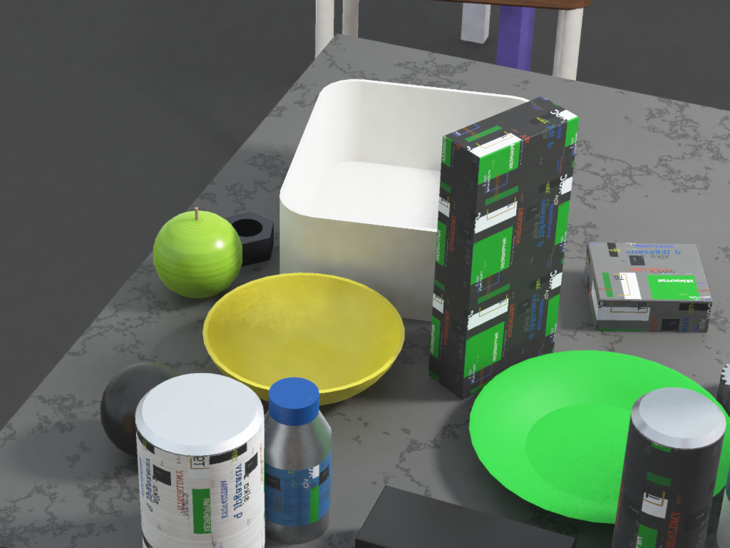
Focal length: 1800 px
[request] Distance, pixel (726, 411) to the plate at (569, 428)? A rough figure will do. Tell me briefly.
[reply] ~110 millimeters
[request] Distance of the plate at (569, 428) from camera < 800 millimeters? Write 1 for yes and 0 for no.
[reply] 0
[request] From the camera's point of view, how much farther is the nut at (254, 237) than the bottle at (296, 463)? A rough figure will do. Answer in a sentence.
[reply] It's 277 millimeters farther away.
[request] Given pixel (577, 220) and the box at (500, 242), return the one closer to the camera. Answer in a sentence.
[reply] The box at (500, 242) is the nearer one.
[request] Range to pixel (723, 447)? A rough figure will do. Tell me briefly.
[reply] Maybe 1167 millimeters.
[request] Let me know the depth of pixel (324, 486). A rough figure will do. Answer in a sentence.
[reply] That's 1094 millimeters.
